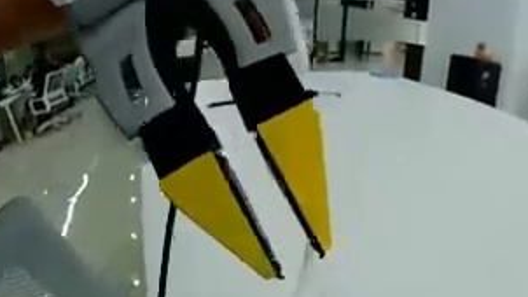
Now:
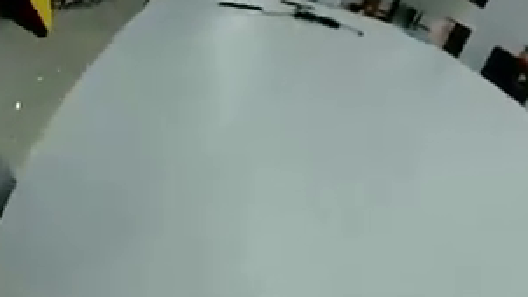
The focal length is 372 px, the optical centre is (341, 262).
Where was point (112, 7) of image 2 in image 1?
[82, 125]
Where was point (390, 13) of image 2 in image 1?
[341, 51]
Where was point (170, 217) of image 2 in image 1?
out of view
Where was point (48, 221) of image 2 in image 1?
out of view
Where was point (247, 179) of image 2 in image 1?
[329, 266]
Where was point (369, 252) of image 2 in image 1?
[436, 292]
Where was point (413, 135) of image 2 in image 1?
[425, 183]
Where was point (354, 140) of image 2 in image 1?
[385, 206]
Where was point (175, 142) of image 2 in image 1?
hidden
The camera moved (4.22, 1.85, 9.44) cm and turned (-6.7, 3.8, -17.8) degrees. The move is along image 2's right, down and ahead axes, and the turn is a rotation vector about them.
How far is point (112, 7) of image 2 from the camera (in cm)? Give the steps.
Match in image 1: (82, 125)
Lens distortion: too large to triangulate
Depth by eye ≈ 307.9 cm
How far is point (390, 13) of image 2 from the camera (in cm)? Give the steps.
Match in image 1: (341, 51)
Lens distortion: too large to triangulate
Depth by eye ≈ 469.2 cm
